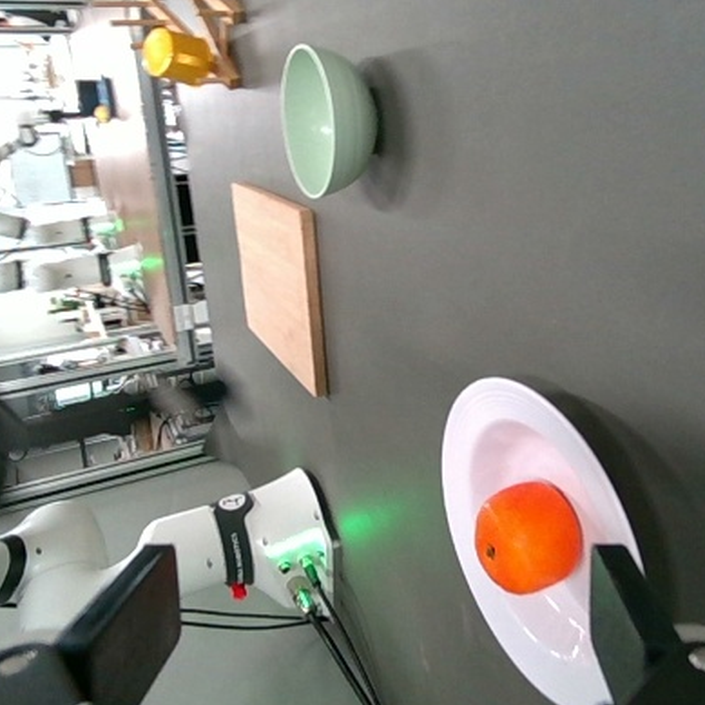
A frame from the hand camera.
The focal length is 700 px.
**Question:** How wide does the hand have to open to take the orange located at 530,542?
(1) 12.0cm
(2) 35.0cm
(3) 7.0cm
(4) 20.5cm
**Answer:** 3

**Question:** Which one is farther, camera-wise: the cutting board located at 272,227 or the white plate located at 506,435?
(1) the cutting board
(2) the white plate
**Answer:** 1

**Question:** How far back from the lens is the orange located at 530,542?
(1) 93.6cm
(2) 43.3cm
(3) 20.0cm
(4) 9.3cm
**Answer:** 2

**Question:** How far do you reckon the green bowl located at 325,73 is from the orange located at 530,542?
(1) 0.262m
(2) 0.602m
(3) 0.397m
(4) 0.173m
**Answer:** 3

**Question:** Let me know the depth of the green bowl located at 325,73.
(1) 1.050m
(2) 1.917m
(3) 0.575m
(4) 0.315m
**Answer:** 3

